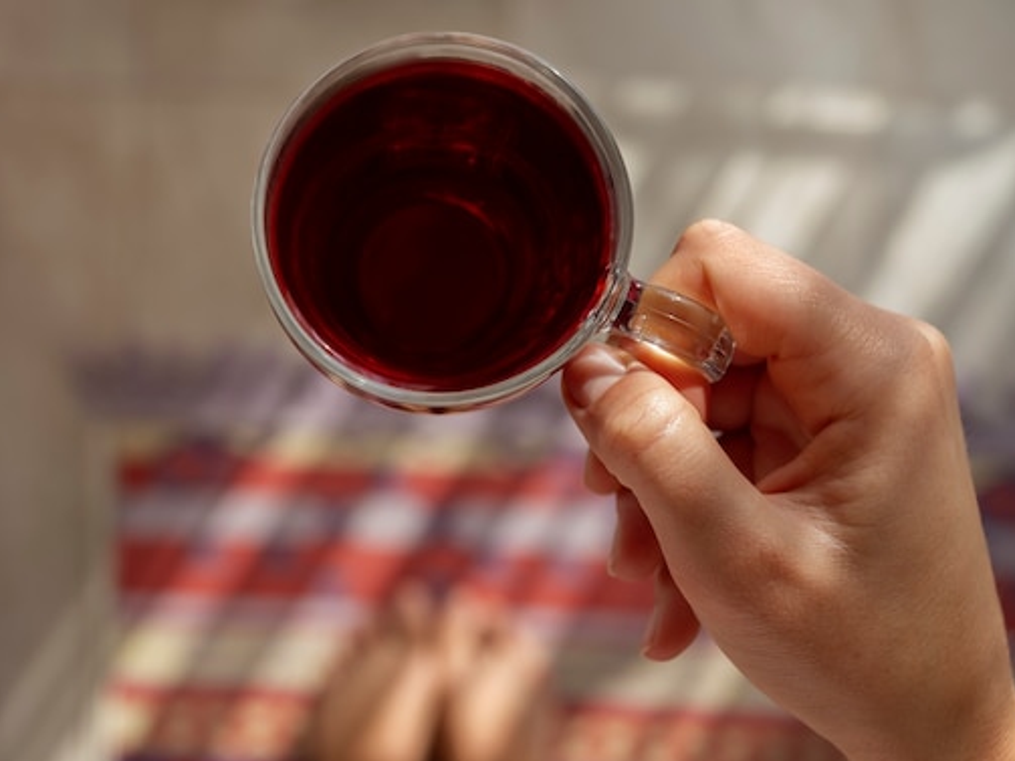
A grasp on the clear glass cup requires a jaw opening of about eleven centimetres.
The real-world distance between the clear glass cup at (455, 231) and the glass cup rim at (495, 59) is approximately four centimetres.
The glass cup rim has a width of eight centimetres.
